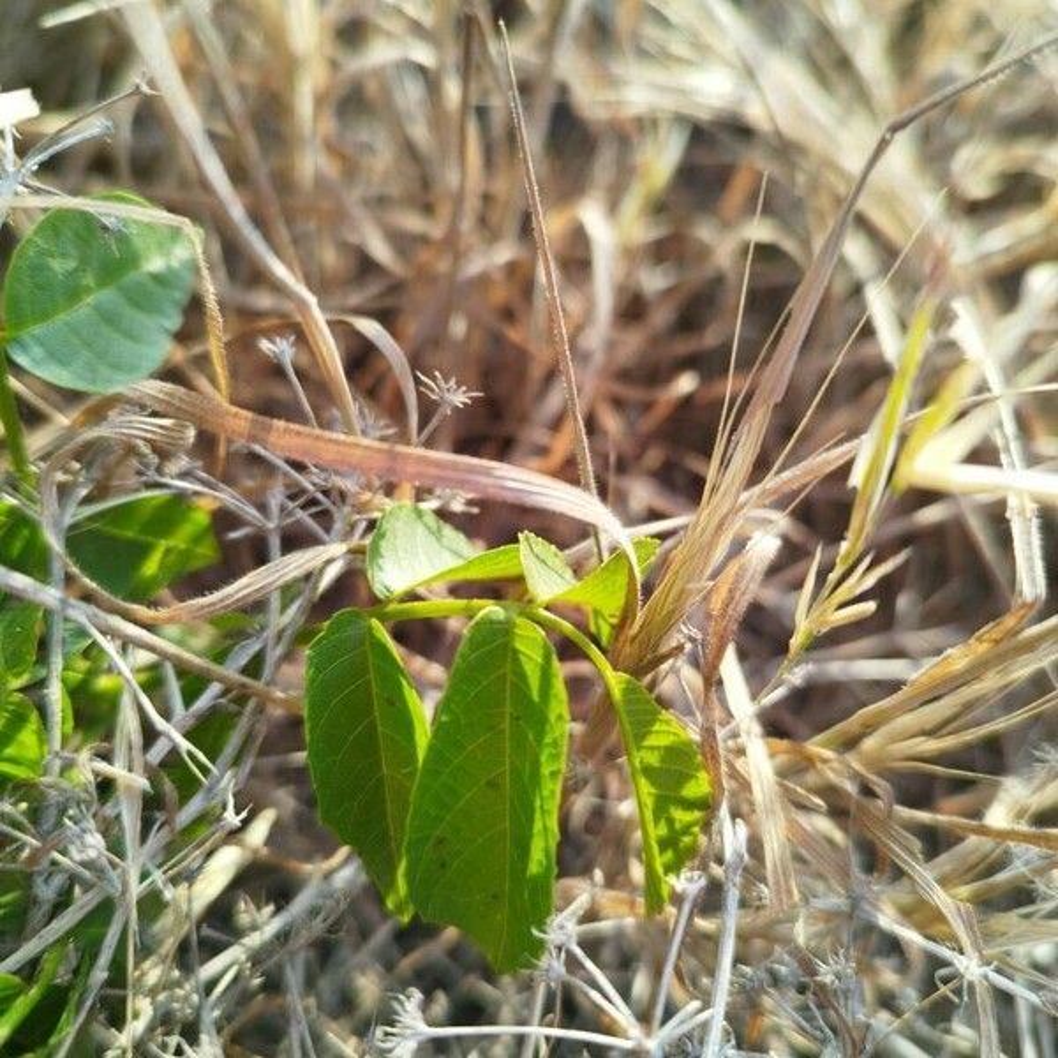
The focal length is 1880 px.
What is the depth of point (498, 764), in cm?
21.0
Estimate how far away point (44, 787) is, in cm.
22.1
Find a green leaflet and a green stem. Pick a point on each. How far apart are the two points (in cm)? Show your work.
Green leaflet: at (494, 792), depth ≈ 21.0 cm
Green stem: at (577, 642), depth ≈ 21.6 cm
Gap across the image ≈ 1.9 cm
Depth gap = 21.6 − 21.0 = 0.6 cm
Total distance = √(gap across the image² + depth gap²) = √(1.9² + 0.6²) = 2.0 cm
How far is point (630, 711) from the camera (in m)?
0.214
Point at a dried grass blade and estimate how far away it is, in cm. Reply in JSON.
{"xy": [552, 283], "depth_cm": 22.6}
